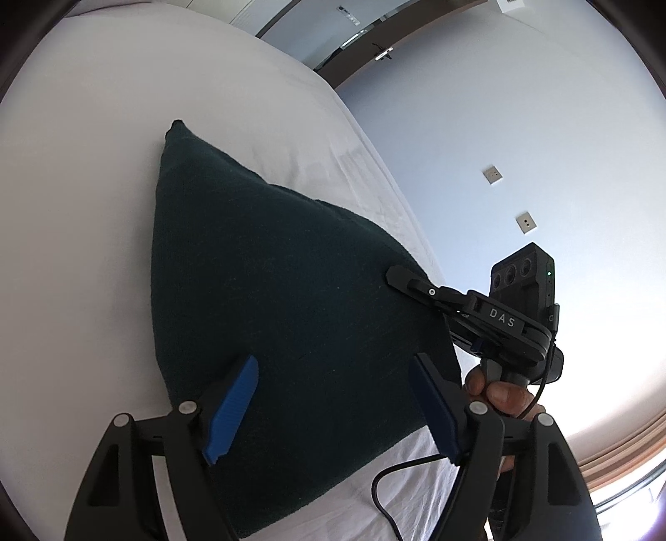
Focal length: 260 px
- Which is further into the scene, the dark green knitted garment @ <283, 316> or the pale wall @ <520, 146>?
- The pale wall
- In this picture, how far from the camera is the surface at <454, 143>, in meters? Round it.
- 1.25 meters
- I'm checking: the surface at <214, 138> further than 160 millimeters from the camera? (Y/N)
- Y
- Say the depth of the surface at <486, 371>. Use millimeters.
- 162 millimeters
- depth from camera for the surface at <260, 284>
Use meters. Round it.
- 0.14 meters
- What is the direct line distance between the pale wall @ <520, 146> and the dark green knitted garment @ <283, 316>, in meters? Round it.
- 1.60 meters
